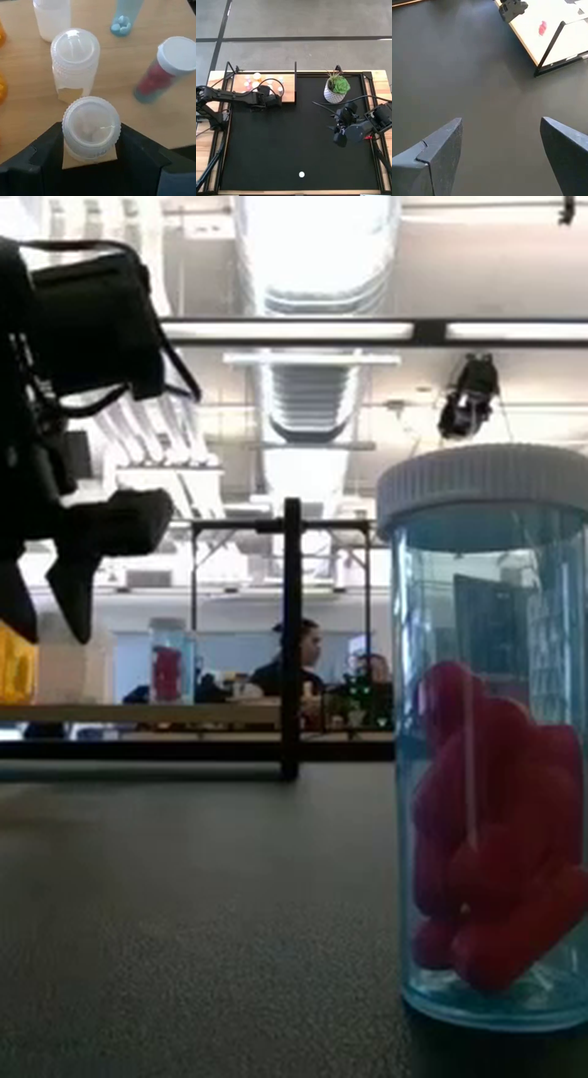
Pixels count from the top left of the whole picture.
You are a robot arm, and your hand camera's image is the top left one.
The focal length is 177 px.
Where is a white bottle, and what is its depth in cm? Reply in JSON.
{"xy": [91, 122], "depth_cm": 9.5}
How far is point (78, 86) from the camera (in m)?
0.13
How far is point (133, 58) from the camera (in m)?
0.18
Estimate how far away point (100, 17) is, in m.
0.20
